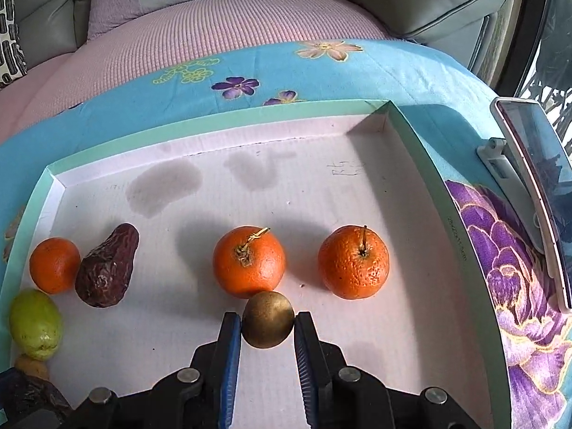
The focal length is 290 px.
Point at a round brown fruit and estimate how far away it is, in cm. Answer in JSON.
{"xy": [269, 313], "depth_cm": 11.8}
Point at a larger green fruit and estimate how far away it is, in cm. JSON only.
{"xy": [34, 314], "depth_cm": 12.6}
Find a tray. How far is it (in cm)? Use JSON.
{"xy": [303, 170], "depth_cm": 18.8}
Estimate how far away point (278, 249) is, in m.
0.14
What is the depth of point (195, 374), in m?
0.08
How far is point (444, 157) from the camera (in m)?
0.18
